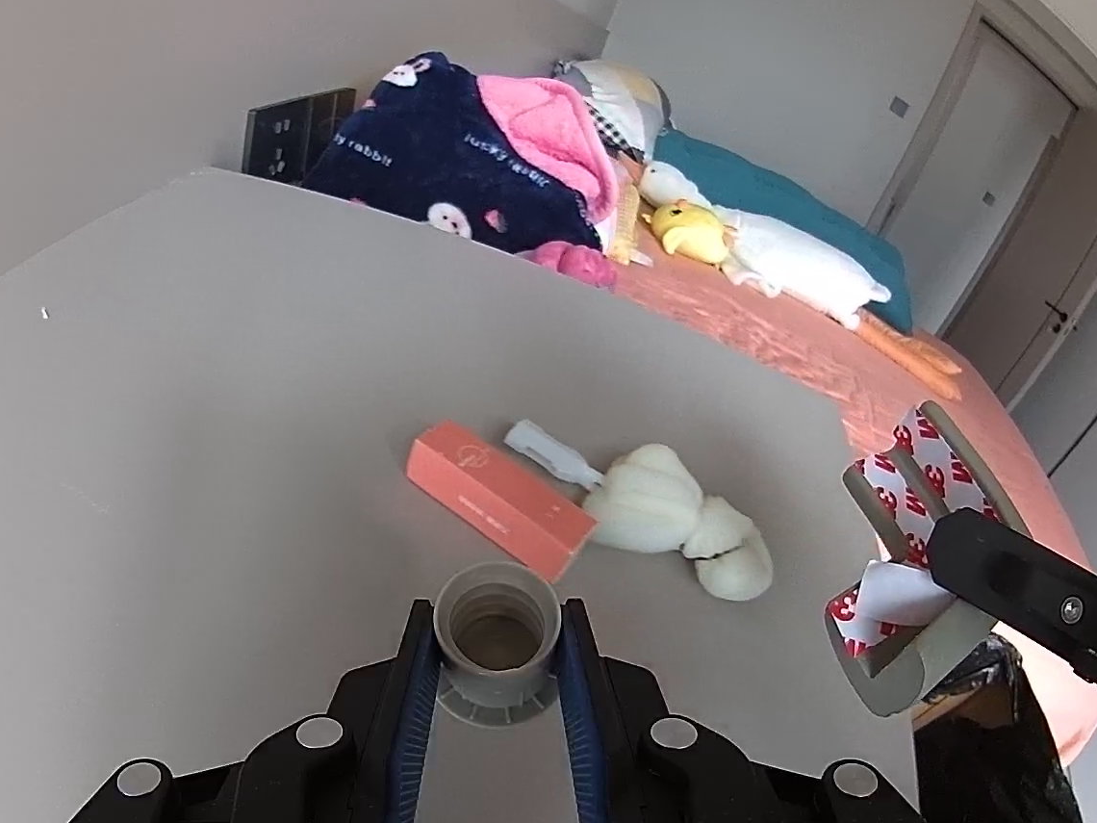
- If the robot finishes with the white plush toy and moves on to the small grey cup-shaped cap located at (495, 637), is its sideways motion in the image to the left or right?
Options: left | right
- left
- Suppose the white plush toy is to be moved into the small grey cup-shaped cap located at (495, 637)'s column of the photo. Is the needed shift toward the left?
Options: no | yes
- yes
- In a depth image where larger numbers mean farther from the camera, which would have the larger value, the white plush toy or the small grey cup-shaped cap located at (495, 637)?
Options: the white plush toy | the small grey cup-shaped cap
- the white plush toy
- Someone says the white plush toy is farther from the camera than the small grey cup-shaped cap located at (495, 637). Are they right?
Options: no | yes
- yes
